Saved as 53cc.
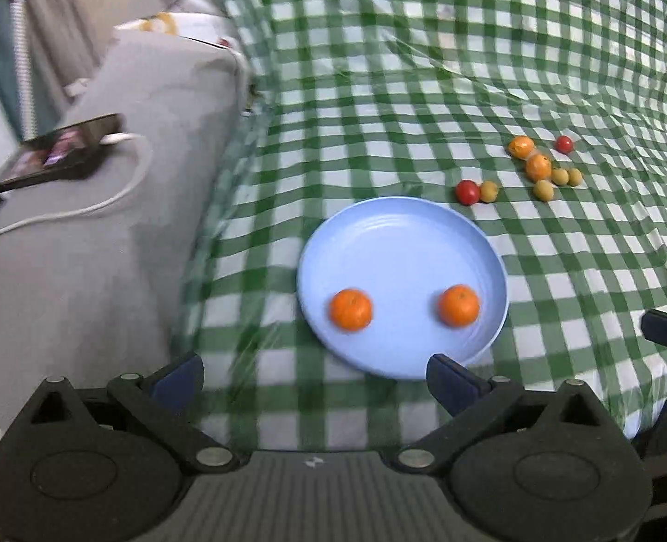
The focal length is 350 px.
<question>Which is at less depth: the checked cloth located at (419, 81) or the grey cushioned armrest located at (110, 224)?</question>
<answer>the grey cushioned armrest</answer>
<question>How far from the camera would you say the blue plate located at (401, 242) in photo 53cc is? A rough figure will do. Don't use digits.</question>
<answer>three hundred forty-eight millimetres</answer>
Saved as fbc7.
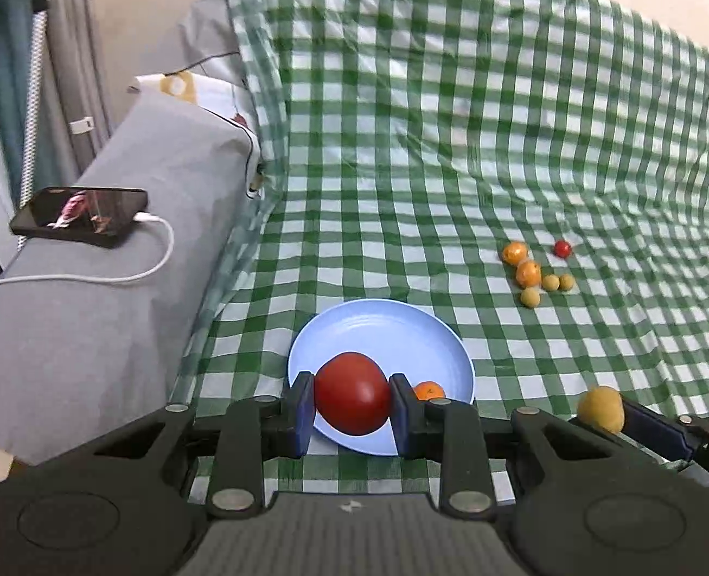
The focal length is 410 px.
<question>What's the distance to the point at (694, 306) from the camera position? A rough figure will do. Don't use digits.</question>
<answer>five hundred thirty-one millimetres</answer>
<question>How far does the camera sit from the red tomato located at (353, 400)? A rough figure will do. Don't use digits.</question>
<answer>one hundred twenty-nine millimetres</answer>
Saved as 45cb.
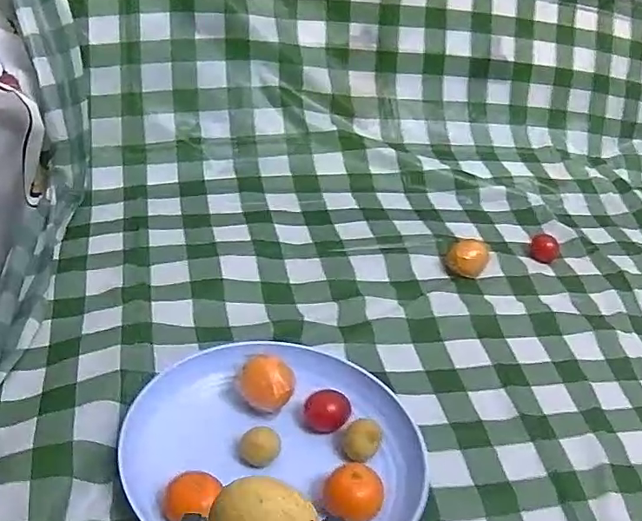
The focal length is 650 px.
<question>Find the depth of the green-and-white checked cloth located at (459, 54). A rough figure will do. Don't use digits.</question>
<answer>seven hundred fifty-three millimetres</answer>
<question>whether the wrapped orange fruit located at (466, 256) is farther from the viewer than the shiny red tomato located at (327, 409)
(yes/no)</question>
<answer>yes</answer>
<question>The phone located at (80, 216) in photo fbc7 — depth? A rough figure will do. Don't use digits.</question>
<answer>three hundred twenty-one millimetres</answer>
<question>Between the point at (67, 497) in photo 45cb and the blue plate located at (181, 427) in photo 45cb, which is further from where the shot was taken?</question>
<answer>the blue plate located at (181, 427) in photo 45cb</answer>
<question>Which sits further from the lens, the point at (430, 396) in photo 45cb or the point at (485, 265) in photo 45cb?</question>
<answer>the point at (485, 265) in photo 45cb</answer>
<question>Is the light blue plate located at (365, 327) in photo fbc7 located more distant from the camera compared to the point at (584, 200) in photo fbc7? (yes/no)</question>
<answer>no</answer>
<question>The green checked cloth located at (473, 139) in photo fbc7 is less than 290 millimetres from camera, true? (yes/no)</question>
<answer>no</answer>
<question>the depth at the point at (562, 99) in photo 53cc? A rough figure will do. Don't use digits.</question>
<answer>five hundred five millimetres</answer>
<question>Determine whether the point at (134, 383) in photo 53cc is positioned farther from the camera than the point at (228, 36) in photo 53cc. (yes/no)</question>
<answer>no</answer>
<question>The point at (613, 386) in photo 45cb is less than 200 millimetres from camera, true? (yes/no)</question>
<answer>no</answer>
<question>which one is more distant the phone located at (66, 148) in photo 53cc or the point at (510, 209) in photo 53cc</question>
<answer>the point at (510, 209) in photo 53cc</answer>
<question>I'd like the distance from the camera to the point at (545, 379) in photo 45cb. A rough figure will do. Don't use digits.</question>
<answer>five hundred nine millimetres</answer>
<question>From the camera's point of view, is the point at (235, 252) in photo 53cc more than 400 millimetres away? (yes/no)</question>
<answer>no</answer>
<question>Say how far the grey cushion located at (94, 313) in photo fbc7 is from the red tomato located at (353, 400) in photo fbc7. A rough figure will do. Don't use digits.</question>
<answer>two hundred fifty-seven millimetres</answer>
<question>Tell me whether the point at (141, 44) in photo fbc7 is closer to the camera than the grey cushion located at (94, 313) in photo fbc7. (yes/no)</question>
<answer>no</answer>
